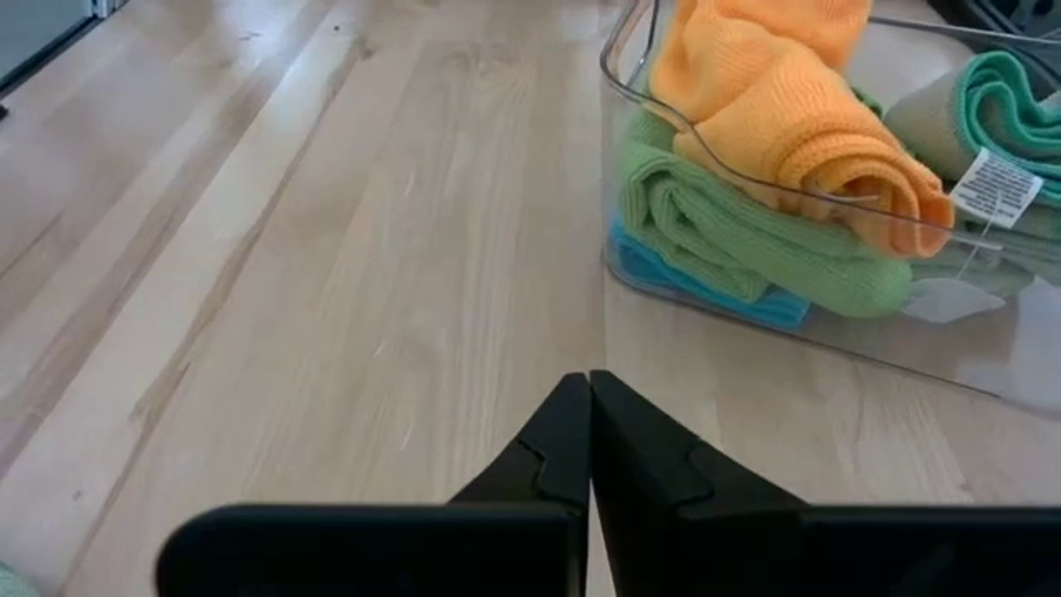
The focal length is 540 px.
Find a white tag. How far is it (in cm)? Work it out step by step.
Location: (997, 189)
Opposite edges: (981, 217), (1009, 163)
Size in the image = sqrt((1009 - 981)^2 + (217 - 163)^2) = 61 px
Real size: about 2.3 cm
Distance = focal length * real size / size in the image = 540 * 2.3 / 61 = 20.4 cm
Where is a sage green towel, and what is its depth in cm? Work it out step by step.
Location: (746, 247)
Opposite edges: (621, 166), (877, 316)
Size in the image = sqrt((877 - 621)^2 + (316 - 166)^2) = 297 px
Real size: about 12.2 cm
Distance = focal length * real size / size in the image = 540 * 12.2 / 297 = 22.2 cm
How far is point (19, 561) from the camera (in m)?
0.188
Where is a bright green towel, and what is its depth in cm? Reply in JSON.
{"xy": [973, 110], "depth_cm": 22.3}
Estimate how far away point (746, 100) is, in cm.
18.5
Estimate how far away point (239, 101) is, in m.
0.373
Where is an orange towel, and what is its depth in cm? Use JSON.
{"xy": [753, 52], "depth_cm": 19.4}
